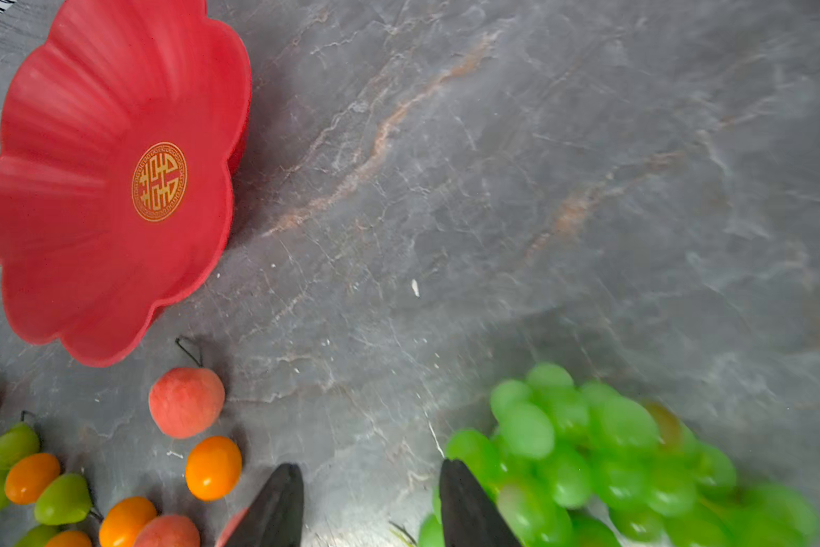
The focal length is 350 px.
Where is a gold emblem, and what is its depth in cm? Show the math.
Pixel: (161, 170)
Endpoints: (146, 219), (172, 143)
Apparent size = sqrt((172 - 146)**2 + (219 - 143)**2) = 80 px
Actual size ~ 6.0 cm
Distance from the camera = focal length * actual size / apparent size = 350 * 6.0 / 80 = 26.2 cm
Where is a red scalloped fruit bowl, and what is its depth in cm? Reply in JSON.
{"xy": [108, 203], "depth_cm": 30.1}
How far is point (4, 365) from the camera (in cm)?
33.8
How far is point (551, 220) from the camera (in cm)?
18.0
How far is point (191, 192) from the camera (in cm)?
26.7
